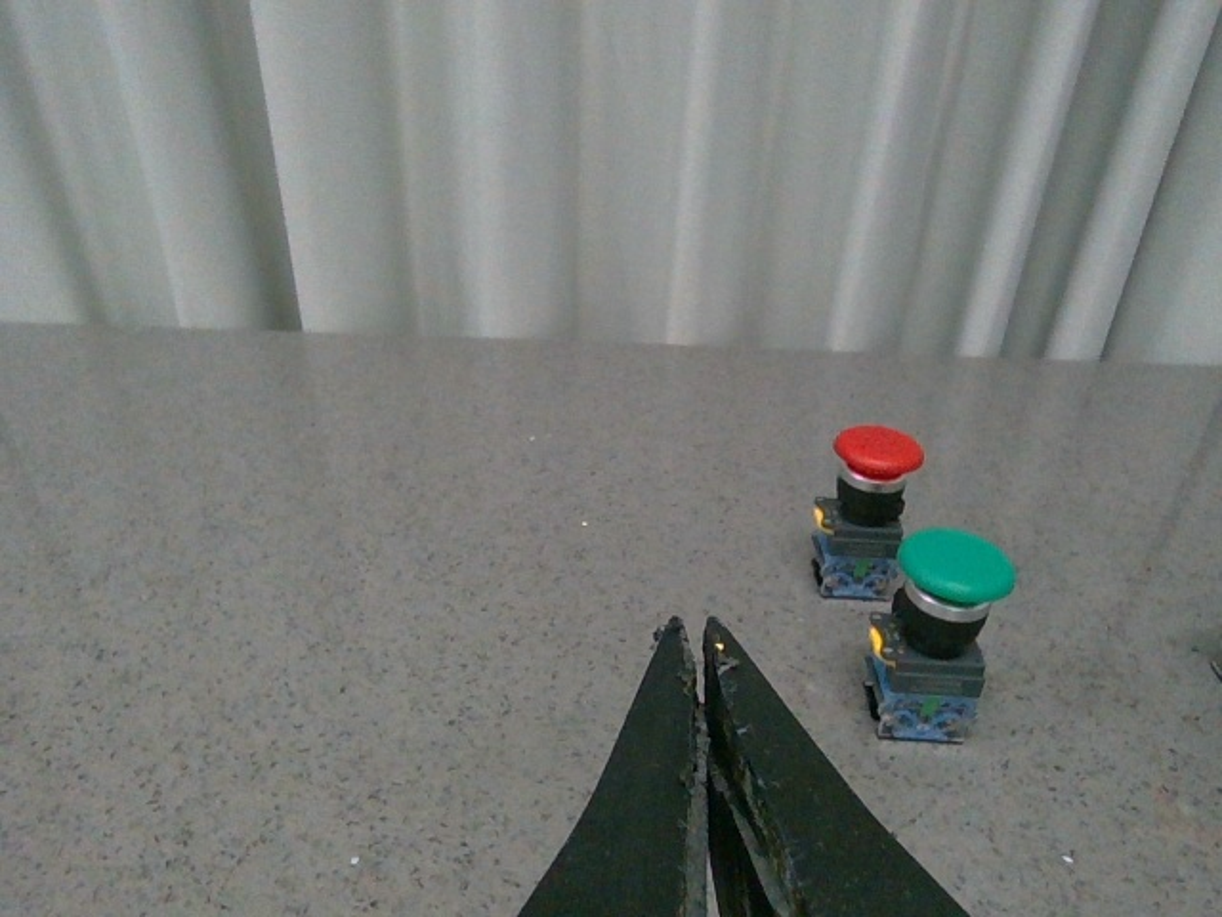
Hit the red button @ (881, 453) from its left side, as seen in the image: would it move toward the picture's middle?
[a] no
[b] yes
[a] no
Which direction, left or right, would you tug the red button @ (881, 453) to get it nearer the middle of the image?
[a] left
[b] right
[a] left
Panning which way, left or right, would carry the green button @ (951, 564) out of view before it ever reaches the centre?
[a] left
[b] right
[a] left
